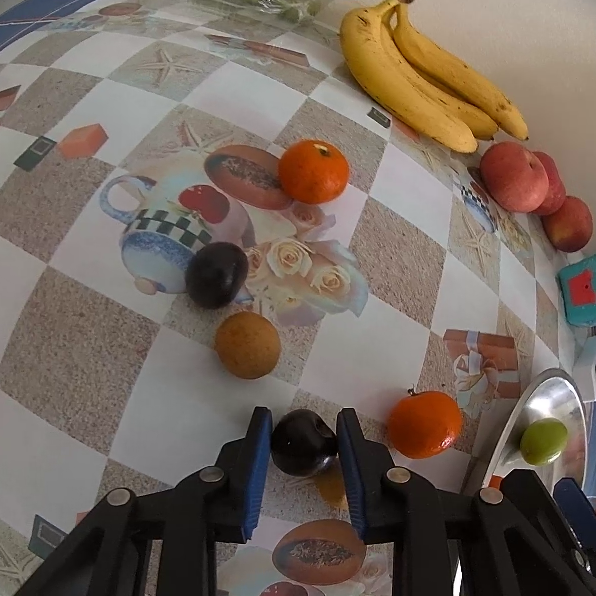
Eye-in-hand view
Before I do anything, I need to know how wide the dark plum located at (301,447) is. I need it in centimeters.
2.6cm

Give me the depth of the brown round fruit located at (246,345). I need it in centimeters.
11.1cm

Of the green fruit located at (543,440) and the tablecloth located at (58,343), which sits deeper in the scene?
the green fruit

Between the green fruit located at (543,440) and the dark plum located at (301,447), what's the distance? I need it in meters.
0.194m

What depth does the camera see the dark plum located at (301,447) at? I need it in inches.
4.3in

